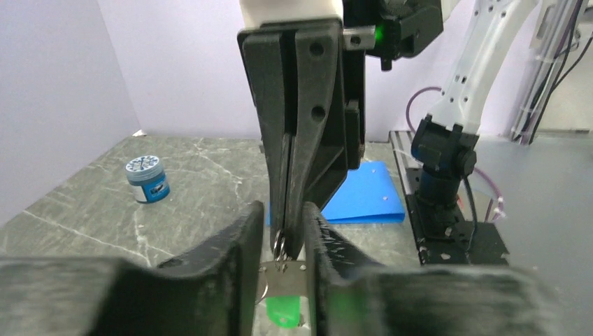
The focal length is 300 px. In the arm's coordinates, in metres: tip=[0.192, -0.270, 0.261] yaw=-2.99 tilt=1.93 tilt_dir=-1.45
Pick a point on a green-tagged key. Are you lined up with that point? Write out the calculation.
Green-tagged key: pixel (282, 306)
Where the gripper would land if it went straight down: (287, 241)
Gap right in the picture ≈ -0.004 m
Gap up in the picture ≈ -0.022 m
Picture right, in the arm's axes = (cos(yaw), sin(yaw)) = (cos(-2.99), sin(-2.99)) = (-0.989, -0.151)
Picture up, in the arm's axes = (-sin(yaw), cos(yaw)) = (0.151, -0.989)
Move = gap right × picture right + gap up × picture up = -0.004 × (-0.989, -0.151) + (-0.022) × (0.151, -0.989) = (0.001, 0.022) m
Target = tip + move = (0.192, -0.270) + (0.001, 0.022) = (0.193, -0.248) m
Distance to move = √(0.001² + 0.022²) = 0.022 m
Lined up (within 0.02 m)? 0.022 ≥ 0.02, so no
